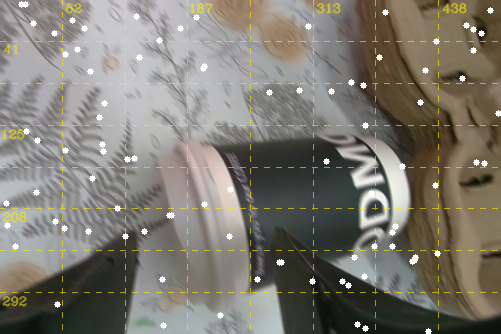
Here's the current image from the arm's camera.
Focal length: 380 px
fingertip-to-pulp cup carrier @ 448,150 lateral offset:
12.0 cm to the right
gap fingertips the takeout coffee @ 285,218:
4.2 cm
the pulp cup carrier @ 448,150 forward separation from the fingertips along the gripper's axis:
5.4 cm
